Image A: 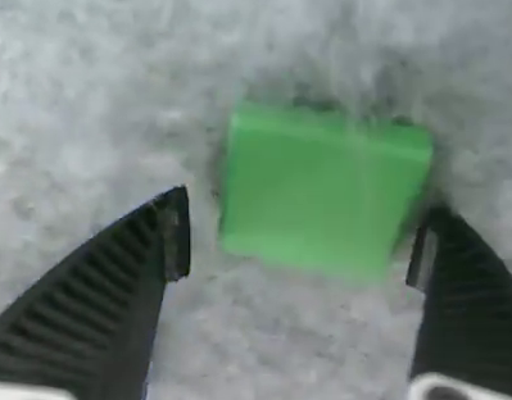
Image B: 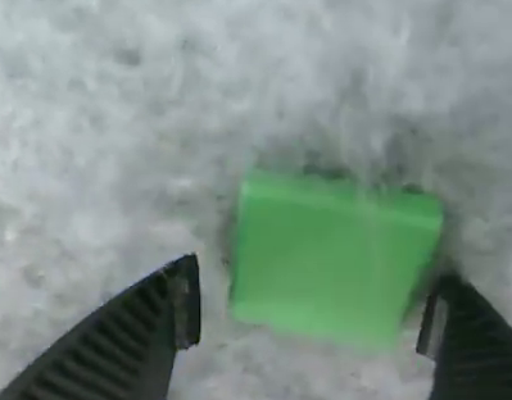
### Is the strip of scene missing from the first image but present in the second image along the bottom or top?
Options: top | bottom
top

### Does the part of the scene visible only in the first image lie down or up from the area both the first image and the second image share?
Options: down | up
down

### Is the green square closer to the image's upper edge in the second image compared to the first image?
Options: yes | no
no

